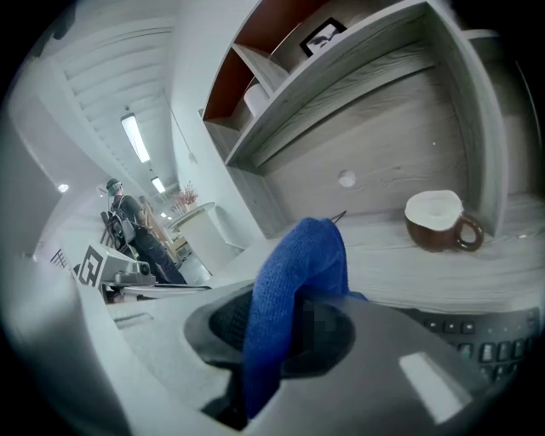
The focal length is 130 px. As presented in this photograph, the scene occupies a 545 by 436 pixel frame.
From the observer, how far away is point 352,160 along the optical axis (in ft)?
0.929

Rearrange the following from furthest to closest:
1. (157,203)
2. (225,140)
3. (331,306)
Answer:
(157,203)
(225,140)
(331,306)

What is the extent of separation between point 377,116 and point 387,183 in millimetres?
157

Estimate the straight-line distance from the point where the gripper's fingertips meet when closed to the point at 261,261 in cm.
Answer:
28.7

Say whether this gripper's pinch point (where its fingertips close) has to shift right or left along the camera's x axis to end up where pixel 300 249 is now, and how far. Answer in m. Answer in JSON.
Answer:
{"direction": "right", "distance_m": 0.025}

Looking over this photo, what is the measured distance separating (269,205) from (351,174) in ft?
1.086

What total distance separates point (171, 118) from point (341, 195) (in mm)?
2215

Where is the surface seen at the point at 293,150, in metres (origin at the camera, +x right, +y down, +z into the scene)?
(0.061, -0.213, 0.381)

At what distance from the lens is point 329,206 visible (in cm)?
40.2

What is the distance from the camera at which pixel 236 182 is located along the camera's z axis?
18.05 inches

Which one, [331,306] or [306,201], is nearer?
[331,306]

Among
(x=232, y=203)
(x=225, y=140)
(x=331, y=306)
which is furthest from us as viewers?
(x=232, y=203)

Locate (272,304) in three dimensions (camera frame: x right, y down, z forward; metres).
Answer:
(-0.001, 0.051, 0.067)

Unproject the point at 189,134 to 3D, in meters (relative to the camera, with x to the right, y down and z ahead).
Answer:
(-0.864, -0.837, 1.039)

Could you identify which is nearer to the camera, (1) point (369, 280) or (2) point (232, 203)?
(1) point (369, 280)

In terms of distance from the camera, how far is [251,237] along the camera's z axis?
125.6 centimetres

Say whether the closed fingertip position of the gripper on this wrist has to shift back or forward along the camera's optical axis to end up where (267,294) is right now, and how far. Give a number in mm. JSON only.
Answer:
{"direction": "back", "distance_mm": 38}

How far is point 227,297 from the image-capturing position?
0.069m

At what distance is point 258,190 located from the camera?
51.4 centimetres

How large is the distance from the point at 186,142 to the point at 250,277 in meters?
1.629

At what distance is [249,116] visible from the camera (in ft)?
1.341

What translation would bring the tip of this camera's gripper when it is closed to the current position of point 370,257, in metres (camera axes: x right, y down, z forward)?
(0.179, 0.020, 0.088)

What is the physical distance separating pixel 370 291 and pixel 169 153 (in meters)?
3.588

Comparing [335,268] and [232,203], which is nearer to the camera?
[335,268]

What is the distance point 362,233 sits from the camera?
0.857ft

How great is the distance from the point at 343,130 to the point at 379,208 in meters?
0.221

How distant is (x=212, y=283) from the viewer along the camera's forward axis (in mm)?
391
